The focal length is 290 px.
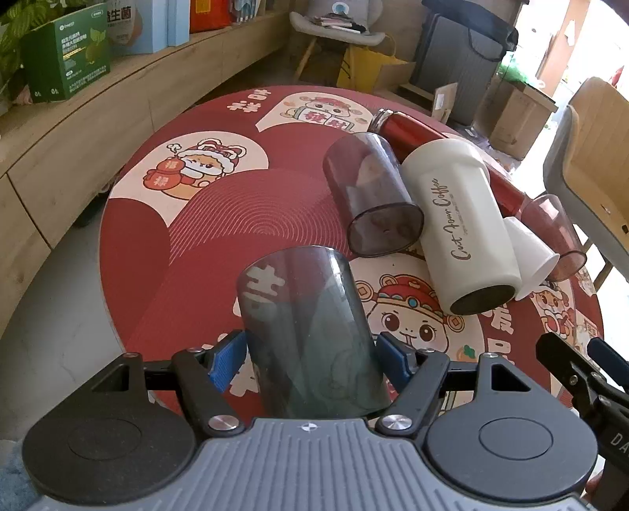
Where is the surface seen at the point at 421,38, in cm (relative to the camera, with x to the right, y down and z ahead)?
(61.1, -125.5, 116.0)

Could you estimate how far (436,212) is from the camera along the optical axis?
0.658ft

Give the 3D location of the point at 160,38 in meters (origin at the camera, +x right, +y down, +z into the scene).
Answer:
(-0.386, -0.590, 0.509)

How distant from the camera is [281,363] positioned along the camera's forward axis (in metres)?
0.12

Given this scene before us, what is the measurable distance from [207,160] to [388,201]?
0.19 metres

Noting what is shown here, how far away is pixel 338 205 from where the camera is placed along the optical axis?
0.739 feet

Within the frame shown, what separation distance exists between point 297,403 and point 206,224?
0.549 feet

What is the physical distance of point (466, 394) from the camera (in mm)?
175

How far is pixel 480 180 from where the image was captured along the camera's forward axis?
0.20 meters

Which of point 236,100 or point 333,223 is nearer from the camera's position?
point 333,223

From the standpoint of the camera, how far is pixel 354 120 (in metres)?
0.38

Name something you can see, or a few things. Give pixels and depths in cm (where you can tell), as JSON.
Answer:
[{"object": "smoky clear cup", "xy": [373, 197]}, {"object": "large white coffee cup", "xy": [459, 224], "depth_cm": 18.4}, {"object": "clear grey-green cup", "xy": [306, 330]}, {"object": "red round table", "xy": [157, 243], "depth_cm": 20.9}]

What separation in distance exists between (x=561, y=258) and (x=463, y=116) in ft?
5.09

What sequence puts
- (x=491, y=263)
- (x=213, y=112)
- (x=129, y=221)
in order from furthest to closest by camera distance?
(x=213, y=112) → (x=129, y=221) → (x=491, y=263)

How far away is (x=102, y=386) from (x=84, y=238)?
2.885 feet

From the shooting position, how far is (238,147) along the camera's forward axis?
298 millimetres

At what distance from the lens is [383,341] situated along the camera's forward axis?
0.12 meters

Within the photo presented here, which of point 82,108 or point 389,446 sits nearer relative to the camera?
point 389,446
